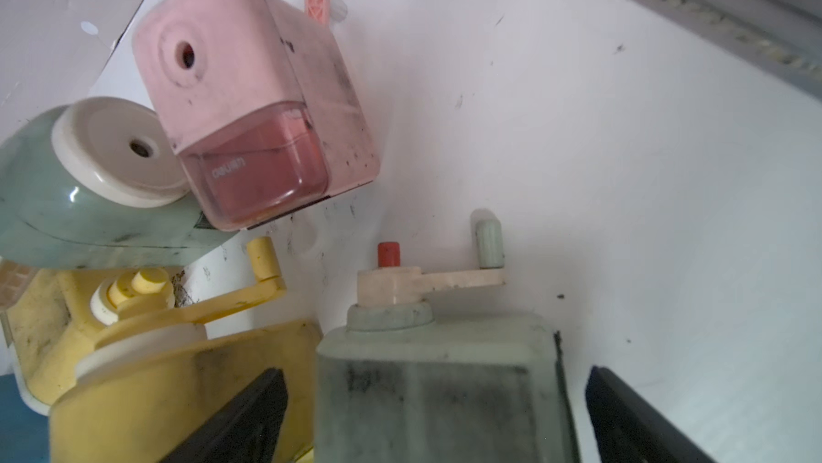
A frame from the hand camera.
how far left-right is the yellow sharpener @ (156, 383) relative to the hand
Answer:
left: 87 millimetres
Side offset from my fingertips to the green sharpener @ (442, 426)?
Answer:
right: 1 millimetre
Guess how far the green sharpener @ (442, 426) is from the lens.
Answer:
84 millimetres
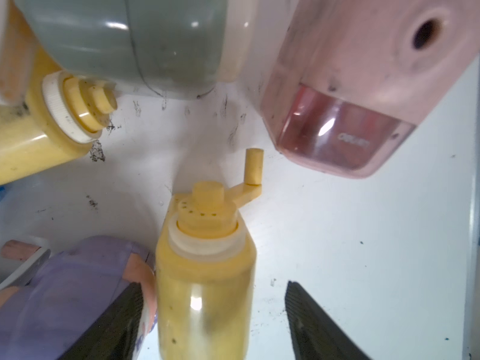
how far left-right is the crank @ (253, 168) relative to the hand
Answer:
right: 22 millimetres
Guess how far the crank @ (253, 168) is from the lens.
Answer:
122 millimetres
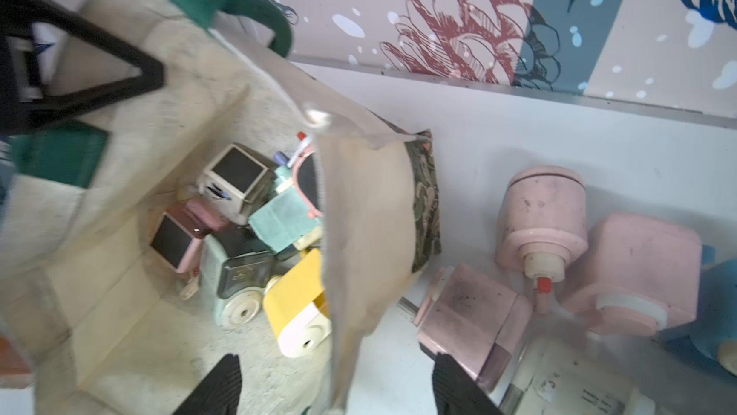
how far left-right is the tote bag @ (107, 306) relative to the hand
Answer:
left: 213 millimetres
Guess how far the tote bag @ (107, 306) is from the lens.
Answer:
264 millimetres
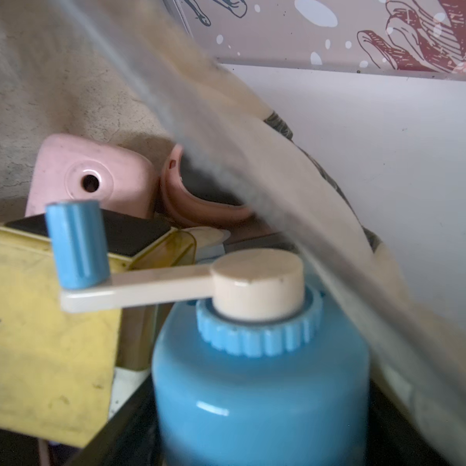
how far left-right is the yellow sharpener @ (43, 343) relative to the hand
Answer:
left: 73 millimetres
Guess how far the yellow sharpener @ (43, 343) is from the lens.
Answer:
89 millimetres
